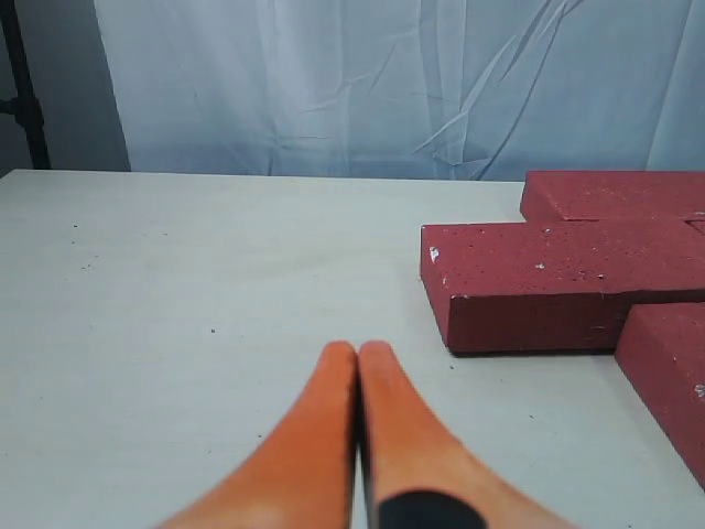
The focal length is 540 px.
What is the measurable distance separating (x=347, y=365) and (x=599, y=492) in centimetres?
27.6

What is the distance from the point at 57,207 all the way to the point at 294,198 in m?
0.26

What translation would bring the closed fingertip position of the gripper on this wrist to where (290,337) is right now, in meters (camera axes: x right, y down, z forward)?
(-0.048, 0.043, 0.296)

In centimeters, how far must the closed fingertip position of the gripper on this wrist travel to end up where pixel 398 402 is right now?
3.2

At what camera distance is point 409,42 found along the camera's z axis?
63.9cm

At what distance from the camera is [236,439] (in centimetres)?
33.3

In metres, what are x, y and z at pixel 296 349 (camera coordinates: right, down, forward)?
(-0.040, 0.082, 0.405)

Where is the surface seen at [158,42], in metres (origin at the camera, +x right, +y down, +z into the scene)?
(-0.225, -0.230, 0.638)

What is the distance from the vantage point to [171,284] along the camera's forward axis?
0.47m

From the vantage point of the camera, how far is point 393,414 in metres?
0.09

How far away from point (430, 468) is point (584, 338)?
37.0 centimetres

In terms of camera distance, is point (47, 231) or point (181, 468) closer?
point (181, 468)

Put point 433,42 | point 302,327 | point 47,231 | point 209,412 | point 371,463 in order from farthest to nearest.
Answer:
1. point 433,42
2. point 47,231
3. point 302,327
4. point 209,412
5. point 371,463

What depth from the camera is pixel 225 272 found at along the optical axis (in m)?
0.49

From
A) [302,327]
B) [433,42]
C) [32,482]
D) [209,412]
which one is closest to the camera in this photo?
[32,482]

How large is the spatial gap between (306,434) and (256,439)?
0.28 meters

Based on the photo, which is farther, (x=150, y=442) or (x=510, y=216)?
(x=510, y=216)

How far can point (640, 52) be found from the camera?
64.7cm

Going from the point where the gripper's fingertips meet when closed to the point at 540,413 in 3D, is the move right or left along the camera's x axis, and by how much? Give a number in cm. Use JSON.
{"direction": "right", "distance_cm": 12.2}

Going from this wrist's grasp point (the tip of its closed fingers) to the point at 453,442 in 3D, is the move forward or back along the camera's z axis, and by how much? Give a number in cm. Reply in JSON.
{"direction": "back", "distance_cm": 4.1}

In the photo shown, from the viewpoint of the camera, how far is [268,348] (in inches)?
15.95

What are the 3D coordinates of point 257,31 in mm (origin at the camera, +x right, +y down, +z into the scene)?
(-108, -242, 632)

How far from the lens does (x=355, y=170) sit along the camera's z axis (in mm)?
717

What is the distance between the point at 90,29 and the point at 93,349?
0.42 metres

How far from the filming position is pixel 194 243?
21.19 inches

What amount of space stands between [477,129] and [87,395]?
53.0cm

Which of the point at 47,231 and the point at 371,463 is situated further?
the point at 47,231
